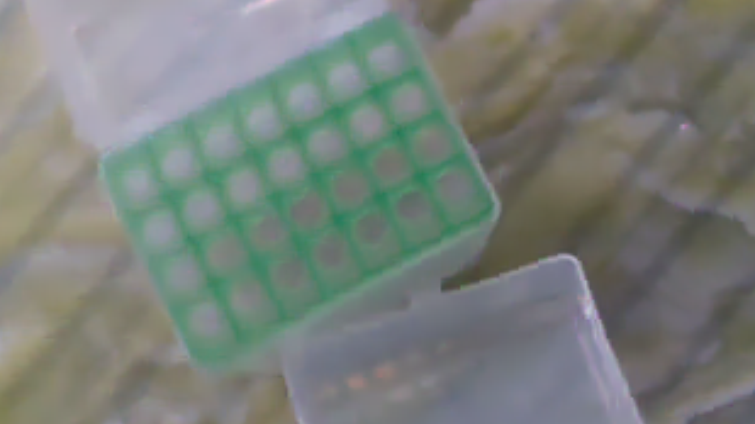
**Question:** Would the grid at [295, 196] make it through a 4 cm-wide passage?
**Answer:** no

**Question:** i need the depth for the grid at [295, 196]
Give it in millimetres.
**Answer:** Looks like 397 mm.

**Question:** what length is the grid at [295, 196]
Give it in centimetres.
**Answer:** I'd say 12.2 cm.

